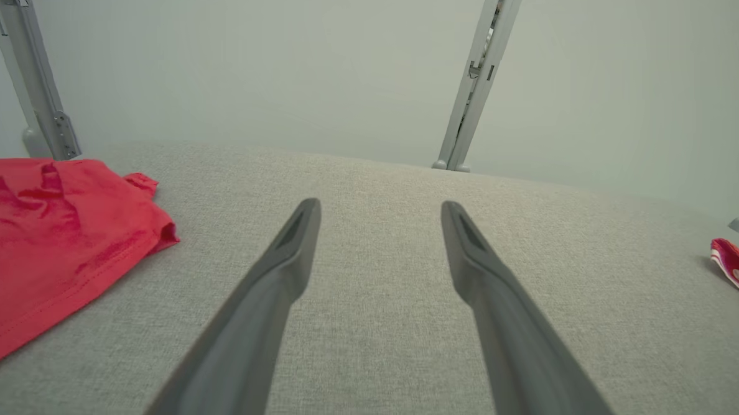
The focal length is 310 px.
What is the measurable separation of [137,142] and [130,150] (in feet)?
0.147

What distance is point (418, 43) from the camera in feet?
2.186

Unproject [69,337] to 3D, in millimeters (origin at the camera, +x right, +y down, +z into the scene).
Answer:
(-185, 81, 182)

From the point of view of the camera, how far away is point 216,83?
703 millimetres

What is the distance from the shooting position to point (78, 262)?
0.673ft

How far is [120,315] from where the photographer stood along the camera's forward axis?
19.8 cm

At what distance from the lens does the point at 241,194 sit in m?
0.324

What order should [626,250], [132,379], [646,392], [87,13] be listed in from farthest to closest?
[87,13]
[626,250]
[646,392]
[132,379]

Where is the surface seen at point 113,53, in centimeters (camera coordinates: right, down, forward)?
(-58.6, -35.2, 65.6)

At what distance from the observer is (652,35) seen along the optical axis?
0.650m

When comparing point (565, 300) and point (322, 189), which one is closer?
point (565, 300)

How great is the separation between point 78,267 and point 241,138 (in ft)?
2.066

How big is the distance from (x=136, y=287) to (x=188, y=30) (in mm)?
656

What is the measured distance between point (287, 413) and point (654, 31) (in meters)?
0.991

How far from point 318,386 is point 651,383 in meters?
0.243

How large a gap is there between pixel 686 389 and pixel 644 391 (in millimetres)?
41

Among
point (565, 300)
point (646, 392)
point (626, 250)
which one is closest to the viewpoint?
point (646, 392)

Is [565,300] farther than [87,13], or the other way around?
[87,13]

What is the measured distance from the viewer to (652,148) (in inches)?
31.65

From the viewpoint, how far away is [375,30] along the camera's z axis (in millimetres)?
651

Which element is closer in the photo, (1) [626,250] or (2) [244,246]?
(2) [244,246]

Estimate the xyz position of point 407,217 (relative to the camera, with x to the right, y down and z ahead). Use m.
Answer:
(0.041, 0.010, 0.334)

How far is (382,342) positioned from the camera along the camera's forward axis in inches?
8.38
